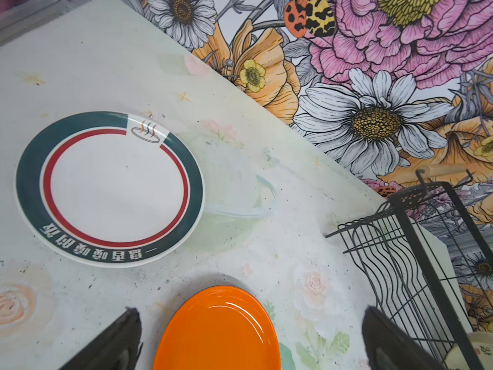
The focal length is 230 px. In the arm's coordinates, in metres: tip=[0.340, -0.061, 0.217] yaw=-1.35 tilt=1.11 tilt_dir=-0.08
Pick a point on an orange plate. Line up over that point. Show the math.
Orange plate: at (217, 360)
Where the gripper would land: (153, 337)
Error right in the image ≈ 0.073 m
Error up in the image ≈ -0.022 m
Image right, in the arm's axes = (cos(yaw), sin(yaw)) = (cos(-1.35), sin(-1.35)) = (0.219, -0.976)
Image up, in the arm's axes = (-sin(yaw), cos(yaw)) = (0.976, 0.219)
Move = error right × image right + error up × image up = 0.073 × (0.219, -0.976) + (-0.022) × (0.976, 0.219) = (-0.005, -0.076) m
Target = tip + move = (0.340, -0.061) + (-0.005, -0.076) = (0.335, -0.137) m
Length of the move = √((-0.005)² + (-0.076)²) = 0.076 m
Lined up before moving (within 0.02 m)? 0.076 ≥ 0.02, so no
